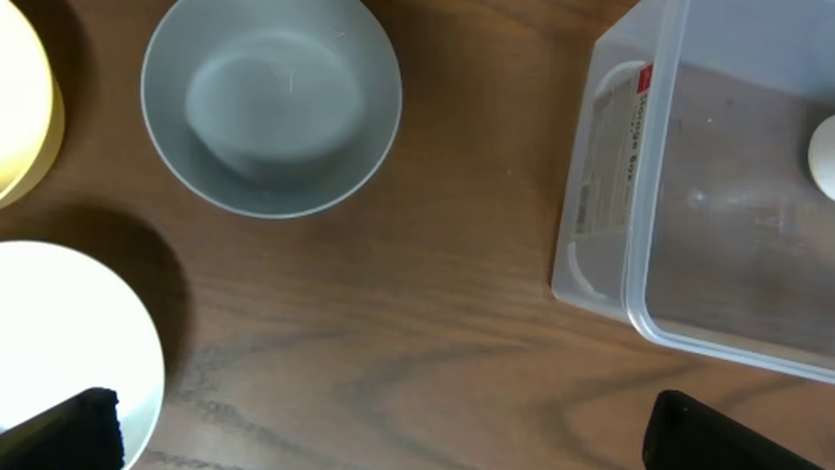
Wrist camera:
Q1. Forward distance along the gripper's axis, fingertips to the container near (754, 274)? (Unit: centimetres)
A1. 22.1 centimetres in the pointing direction.

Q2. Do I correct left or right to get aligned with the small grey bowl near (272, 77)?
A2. My answer: left.

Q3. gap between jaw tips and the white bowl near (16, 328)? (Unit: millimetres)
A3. Approximately 251 millimetres.

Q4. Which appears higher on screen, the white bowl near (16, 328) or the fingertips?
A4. In the photo, the white bowl near (16, 328) appears higher than the fingertips.

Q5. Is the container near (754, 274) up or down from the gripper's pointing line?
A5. In the gripper frame, pointing straight at the container near (754, 274) requires the gripper to move down.

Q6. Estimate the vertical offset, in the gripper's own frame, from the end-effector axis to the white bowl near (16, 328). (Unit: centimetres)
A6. The up/down move of the end effector in its own frame that lines it up with the white bowl near (16, 328) is 9.4 centimetres down.

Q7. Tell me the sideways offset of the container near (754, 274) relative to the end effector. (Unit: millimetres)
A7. 235 millimetres right to line up with the container near (754, 274).

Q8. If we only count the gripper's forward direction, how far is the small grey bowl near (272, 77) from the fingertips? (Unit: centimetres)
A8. 23.4 centimetres along the approach axis.

